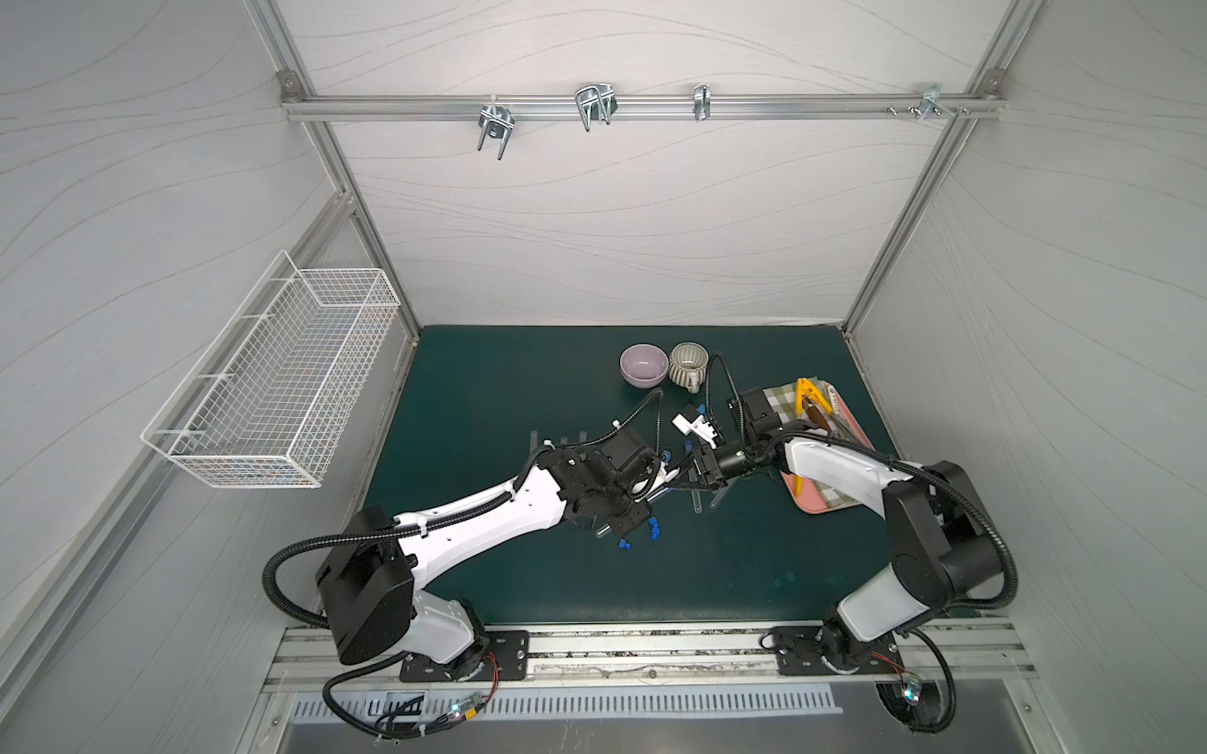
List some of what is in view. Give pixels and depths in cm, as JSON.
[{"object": "aluminium base rail", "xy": [579, 659], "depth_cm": 76.0}, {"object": "checked cloth", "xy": [784, 396], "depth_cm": 108.3}, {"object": "grey ribbed mug", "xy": [688, 361], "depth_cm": 107.0}, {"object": "purple bowl", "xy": [644, 366], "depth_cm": 112.0}, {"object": "test tube ten", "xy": [719, 492], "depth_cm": 92.8}, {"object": "pink tray", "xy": [814, 403], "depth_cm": 106.1}]
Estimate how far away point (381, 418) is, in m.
1.110
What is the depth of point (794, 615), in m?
0.797
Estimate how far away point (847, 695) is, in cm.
71.6
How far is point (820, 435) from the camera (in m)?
0.620
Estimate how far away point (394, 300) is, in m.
0.813
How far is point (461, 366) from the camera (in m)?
1.111
